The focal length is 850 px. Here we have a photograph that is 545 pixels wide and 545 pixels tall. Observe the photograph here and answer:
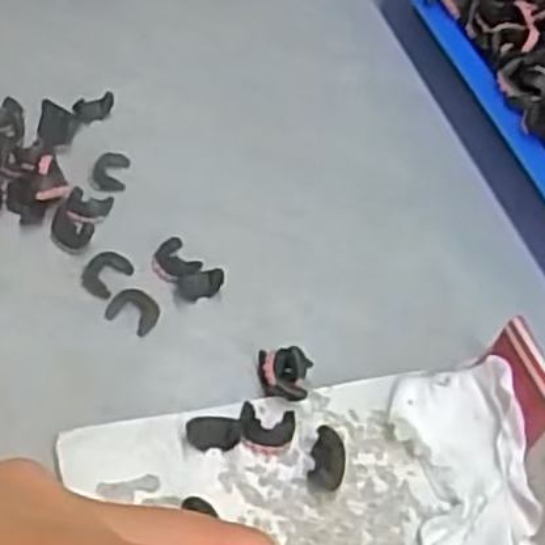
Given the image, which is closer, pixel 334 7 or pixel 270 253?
pixel 270 253

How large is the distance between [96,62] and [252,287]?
12.9 cm

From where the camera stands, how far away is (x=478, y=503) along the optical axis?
0.789ft

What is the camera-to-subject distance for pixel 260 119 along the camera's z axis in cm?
33.3

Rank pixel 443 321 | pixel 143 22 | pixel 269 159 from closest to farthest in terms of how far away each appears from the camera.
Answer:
1. pixel 443 321
2. pixel 269 159
3. pixel 143 22

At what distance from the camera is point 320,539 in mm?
238

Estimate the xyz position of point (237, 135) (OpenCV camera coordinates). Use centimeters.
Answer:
(-1.3, -5.3, 32.7)

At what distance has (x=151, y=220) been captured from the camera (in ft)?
0.974

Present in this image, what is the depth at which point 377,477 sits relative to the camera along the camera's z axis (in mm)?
249

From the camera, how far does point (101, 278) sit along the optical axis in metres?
0.281

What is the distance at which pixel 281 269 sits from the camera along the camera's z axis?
29.2cm

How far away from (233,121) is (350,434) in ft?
0.443

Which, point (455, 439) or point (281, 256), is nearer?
point (455, 439)

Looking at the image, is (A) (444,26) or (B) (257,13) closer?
(A) (444,26)

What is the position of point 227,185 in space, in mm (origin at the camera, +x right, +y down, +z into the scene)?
(-17, -32, 310)

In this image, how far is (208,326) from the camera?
277mm

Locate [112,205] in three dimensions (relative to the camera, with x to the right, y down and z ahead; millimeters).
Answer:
(-57, -24, 300)

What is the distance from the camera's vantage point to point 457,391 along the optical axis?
0.845 feet

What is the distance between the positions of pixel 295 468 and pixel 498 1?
0.637ft

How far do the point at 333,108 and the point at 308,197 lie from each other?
0.157 feet

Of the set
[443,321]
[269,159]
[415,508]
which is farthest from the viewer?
[269,159]

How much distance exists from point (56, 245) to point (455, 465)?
0.143 m

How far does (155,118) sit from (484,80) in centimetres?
12.5
